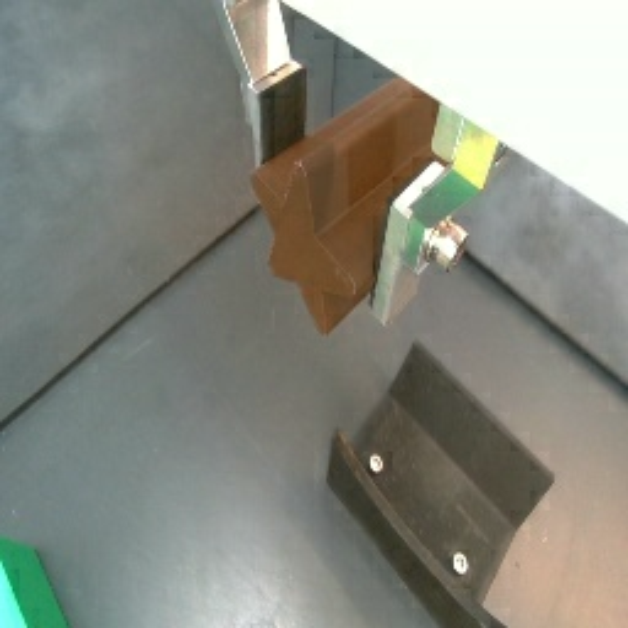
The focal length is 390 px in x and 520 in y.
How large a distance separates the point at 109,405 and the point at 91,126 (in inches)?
7.15

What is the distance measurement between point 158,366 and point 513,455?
11.51 inches

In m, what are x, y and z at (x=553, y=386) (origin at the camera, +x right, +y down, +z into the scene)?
(0.217, 0.046, 0.336)

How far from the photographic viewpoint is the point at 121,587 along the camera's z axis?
26.8 centimetres

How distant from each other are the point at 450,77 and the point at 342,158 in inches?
2.17

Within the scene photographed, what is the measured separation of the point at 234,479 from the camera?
11.82 inches

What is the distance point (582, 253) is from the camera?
340mm

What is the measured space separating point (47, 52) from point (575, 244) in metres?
0.467

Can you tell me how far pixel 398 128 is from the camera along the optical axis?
0.454 feet

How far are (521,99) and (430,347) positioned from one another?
300 millimetres

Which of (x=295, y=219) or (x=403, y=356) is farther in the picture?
(x=403, y=356)

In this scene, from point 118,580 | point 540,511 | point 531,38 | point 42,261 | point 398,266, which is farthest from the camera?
point 42,261

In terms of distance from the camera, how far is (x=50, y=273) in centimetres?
32.0

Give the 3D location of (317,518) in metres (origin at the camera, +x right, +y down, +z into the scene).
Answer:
(0.008, 0.114, 0.288)

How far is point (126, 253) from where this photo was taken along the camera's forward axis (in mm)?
351

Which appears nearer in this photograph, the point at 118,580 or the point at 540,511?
the point at 118,580

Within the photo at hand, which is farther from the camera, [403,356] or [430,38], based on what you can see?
[403,356]

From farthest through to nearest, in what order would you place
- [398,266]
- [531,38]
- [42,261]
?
[42,261] > [398,266] > [531,38]

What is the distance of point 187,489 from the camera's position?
297mm

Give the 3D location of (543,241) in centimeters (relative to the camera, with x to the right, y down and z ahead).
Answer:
(22.0, -5.3, 35.4)

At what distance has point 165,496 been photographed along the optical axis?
0.965 ft

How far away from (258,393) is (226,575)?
0.354 ft

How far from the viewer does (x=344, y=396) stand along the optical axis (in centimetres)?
33.1
